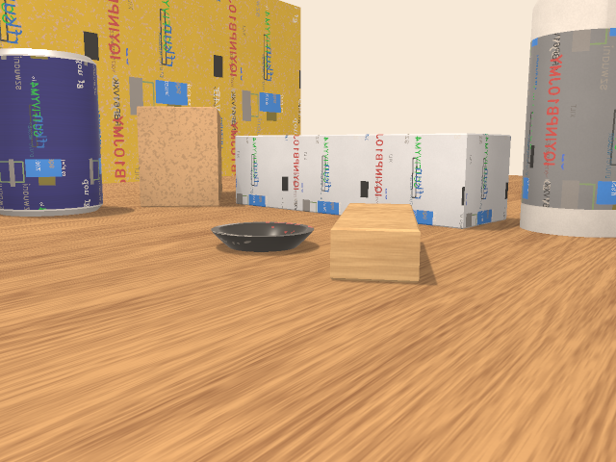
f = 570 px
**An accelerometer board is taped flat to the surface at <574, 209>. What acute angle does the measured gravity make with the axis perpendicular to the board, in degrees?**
89

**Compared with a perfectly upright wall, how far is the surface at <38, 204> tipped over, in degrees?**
0

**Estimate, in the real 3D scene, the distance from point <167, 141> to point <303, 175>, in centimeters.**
11

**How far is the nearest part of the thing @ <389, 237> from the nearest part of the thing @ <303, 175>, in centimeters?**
6

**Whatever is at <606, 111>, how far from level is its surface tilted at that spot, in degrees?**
90

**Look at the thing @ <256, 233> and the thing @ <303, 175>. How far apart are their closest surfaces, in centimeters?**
10

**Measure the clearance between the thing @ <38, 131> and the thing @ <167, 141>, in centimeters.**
3

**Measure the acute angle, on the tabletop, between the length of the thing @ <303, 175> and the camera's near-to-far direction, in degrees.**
47

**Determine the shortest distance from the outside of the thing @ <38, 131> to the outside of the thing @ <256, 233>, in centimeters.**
16

